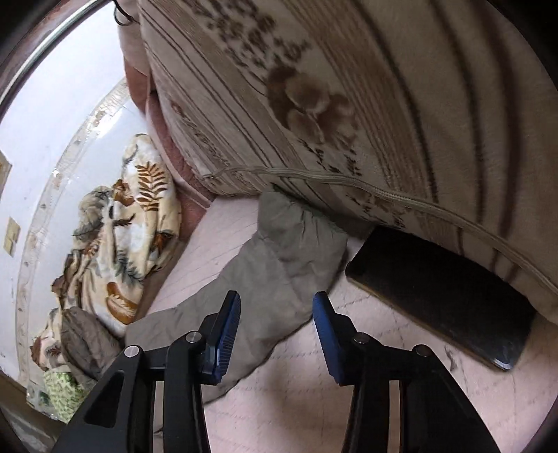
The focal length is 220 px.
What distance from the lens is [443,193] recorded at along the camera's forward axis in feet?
0.228

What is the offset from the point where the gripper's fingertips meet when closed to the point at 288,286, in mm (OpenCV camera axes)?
(11, 6, 68)

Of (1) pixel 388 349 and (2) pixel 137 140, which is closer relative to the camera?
(1) pixel 388 349

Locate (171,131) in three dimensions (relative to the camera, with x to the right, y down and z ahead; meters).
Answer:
(-0.250, -0.263, 0.424)

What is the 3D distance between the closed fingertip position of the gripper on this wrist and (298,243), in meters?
0.070

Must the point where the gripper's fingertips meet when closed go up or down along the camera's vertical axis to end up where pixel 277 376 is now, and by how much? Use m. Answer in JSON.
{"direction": "down", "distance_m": 0.089}

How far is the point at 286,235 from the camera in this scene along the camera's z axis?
201 millimetres

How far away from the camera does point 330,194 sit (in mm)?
161

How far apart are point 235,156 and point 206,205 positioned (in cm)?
37.1

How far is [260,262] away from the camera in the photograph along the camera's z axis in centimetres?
24.2

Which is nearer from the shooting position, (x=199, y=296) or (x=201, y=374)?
(x=201, y=374)

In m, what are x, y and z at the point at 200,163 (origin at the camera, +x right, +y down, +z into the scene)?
(-0.155, -0.158, 0.405)

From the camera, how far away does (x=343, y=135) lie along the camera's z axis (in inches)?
3.65

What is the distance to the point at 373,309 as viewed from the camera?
0.150m

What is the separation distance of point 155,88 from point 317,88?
0.532 meters

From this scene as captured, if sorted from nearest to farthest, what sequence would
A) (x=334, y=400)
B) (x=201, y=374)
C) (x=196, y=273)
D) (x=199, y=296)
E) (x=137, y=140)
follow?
(x=201, y=374) < (x=334, y=400) < (x=199, y=296) < (x=196, y=273) < (x=137, y=140)

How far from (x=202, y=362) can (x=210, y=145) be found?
31.9cm

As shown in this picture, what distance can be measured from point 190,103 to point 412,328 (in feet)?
1.033

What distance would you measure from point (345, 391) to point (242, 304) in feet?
0.450

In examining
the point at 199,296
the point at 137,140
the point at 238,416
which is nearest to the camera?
the point at 238,416

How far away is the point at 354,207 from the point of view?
0.151 m

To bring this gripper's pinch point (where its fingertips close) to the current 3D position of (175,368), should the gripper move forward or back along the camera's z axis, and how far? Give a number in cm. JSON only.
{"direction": "back", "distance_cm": 7.3}

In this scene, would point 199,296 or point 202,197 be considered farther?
point 202,197

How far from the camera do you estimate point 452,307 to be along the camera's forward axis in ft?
0.334

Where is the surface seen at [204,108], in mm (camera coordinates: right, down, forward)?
(-77, -143, 191)

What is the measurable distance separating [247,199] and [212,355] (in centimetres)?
38.1

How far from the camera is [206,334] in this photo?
0.079 metres
